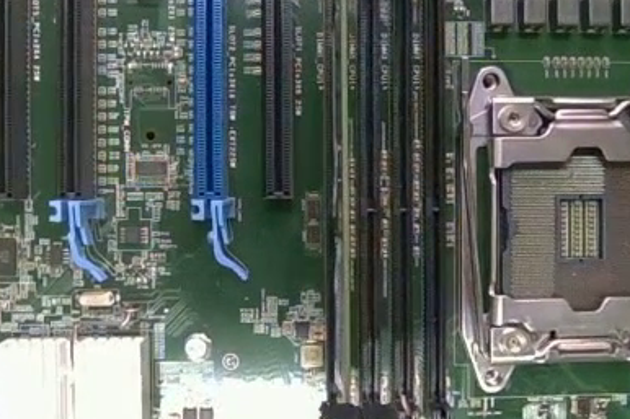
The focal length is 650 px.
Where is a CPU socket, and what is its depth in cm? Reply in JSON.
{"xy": [583, 260], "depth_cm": 20.5}
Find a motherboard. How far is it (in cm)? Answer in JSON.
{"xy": [250, 106], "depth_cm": 20.3}
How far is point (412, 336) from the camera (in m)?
0.204
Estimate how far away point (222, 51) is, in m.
0.198
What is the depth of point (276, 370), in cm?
20.3
